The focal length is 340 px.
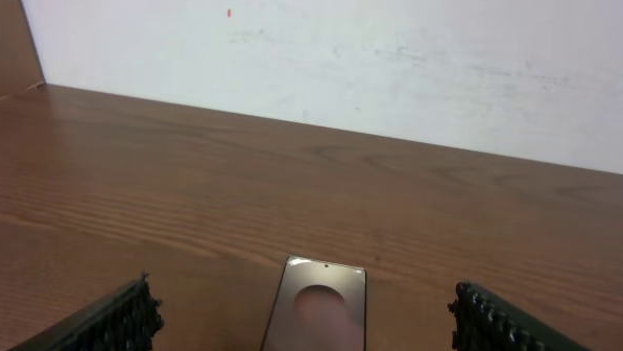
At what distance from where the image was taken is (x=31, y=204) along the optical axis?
0.351 m

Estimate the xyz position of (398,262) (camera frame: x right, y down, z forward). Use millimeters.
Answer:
(88, 89, 345)

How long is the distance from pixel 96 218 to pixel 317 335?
0.827 ft

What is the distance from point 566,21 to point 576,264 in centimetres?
36.3

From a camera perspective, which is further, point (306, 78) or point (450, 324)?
point (306, 78)

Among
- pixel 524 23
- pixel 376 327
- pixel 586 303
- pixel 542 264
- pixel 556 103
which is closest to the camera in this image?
pixel 376 327

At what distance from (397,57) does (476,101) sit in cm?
15.8

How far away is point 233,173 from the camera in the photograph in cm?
44.6

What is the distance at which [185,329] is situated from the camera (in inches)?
10.05

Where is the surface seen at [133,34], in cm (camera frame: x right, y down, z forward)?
(-29.8, -23.4, 56.6)

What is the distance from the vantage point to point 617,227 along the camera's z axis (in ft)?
1.489

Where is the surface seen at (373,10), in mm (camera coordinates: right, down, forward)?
(93, -248, 512)

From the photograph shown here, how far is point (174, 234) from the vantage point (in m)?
0.339

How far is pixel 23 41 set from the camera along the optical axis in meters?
0.580

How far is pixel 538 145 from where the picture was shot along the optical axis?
0.604 meters

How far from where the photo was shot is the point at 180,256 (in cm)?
31.6

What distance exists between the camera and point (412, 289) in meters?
0.317

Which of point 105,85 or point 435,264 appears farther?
point 105,85

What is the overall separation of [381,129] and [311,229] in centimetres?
30.2

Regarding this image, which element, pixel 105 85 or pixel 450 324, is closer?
pixel 450 324

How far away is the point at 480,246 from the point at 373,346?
0.642 ft

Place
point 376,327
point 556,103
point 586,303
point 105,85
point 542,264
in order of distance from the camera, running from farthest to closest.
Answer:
point 105,85 → point 556,103 → point 542,264 → point 586,303 → point 376,327

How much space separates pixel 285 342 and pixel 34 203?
303 millimetres
